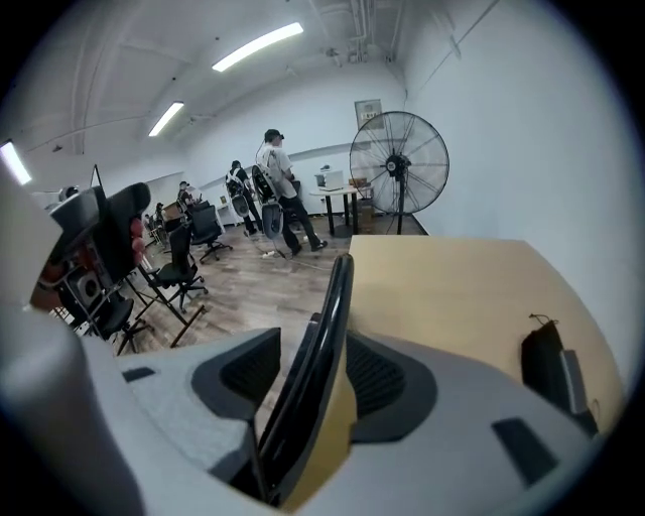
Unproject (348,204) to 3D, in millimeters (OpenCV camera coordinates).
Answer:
(709, -1090, 2916)

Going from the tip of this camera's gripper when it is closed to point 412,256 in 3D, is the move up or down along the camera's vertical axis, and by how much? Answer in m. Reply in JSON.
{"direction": "up", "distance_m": 0.060}

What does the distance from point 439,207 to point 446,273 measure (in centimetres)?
175.4

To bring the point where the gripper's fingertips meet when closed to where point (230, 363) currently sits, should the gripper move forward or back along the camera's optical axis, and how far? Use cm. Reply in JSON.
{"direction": "back", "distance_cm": 4.9}

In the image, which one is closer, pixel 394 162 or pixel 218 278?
pixel 394 162

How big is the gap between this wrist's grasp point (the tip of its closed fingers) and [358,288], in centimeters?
37.6

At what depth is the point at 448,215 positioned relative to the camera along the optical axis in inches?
53.11

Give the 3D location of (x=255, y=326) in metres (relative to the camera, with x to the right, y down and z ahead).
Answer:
(-0.526, 0.623, 1.285)

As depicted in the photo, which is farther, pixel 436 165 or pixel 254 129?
pixel 254 129

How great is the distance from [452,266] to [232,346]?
2.137 feet

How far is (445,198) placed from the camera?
136.6cm

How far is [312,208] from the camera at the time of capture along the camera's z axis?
3.529 m

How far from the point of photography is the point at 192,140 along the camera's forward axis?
2985 millimetres

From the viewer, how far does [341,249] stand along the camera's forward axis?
214.5 cm

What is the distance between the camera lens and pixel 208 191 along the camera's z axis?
3.990m

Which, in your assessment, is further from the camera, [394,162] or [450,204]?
[450,204]

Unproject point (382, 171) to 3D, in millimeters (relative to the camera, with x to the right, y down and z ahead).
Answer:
(567, -705, 1079)

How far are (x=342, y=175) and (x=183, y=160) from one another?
5.027 m

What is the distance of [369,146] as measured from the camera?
1018 millimetres

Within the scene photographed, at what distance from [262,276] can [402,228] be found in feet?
7.834

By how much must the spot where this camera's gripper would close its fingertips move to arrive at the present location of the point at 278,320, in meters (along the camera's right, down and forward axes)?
(-0.301, 0.513, 1.193)

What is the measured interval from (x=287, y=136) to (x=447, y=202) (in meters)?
3.087

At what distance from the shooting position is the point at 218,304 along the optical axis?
1.585 m

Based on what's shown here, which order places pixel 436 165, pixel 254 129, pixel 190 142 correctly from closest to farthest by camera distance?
1. pixel 436 165
2. pixel 254 129
3. pixel 190 142

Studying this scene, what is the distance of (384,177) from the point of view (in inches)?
43.24

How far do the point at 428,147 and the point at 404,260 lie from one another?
87.5 cm

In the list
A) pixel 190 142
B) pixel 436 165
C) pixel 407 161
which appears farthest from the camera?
pixel 190 142
